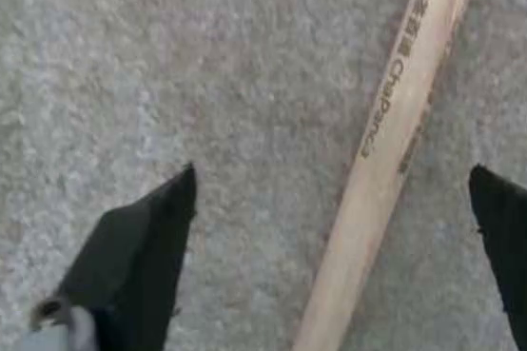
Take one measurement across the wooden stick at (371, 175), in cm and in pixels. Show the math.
Actual size ~ 1.5 cm
Endpoints: (352, 168), (401, 186)
Apparent size = sqrt((401 - 352)**2 + (186 - 168)**2) = 52 px
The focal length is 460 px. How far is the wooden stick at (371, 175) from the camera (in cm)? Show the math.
Distance from the camera = focal length * actual size / apparent size = 460 * 1.5 / 52 = 13.3 cm
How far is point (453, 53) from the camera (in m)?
0.14
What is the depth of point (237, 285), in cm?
15.8
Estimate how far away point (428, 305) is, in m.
0.15
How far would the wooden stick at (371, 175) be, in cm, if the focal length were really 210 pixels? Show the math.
Distance from the camera = focal length * actual size / apparent size = 210 * 1.5 / 52 = 6.1 cm
